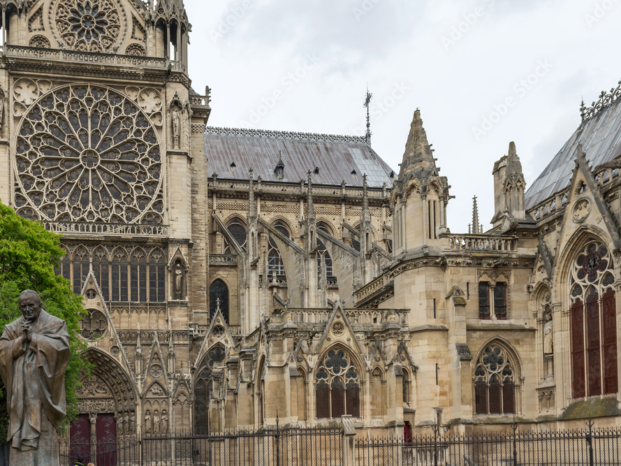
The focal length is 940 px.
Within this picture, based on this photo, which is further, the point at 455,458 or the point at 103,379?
the point at 103,379

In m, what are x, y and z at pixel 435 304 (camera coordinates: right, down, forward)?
(3.99, 2.29, 29.91)

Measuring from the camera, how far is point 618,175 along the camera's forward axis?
26174 mm

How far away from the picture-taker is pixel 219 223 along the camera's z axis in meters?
53.7

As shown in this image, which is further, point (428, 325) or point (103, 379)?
point (103, 379)

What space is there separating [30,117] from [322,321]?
76.7 ft

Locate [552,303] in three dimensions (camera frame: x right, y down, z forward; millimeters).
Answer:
(7468, 2174, 28859)

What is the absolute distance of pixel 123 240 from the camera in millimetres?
45632

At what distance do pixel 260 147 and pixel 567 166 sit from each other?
114ft

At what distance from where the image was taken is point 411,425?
29.5 metres

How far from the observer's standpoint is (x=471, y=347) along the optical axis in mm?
29806

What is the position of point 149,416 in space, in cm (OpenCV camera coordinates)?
(-737, 836, 4299)

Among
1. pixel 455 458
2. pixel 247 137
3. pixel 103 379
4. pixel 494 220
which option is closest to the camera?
pixel 455 458

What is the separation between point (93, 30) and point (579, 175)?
1154 inches

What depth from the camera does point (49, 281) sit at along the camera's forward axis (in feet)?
102

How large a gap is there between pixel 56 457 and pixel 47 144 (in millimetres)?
37953

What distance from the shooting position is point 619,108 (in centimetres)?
3072

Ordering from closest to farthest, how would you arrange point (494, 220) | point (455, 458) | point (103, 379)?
1. point (455, 458)
2. point (494, 220)
3. point (103, 379)

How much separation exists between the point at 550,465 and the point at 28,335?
1913 centimetres

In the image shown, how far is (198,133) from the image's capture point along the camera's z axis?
50568 millimetres

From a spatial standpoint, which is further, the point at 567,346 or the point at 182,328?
the point at 182,328

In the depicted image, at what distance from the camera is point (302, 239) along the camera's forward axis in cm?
5548

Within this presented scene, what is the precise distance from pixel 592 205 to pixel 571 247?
1763mm
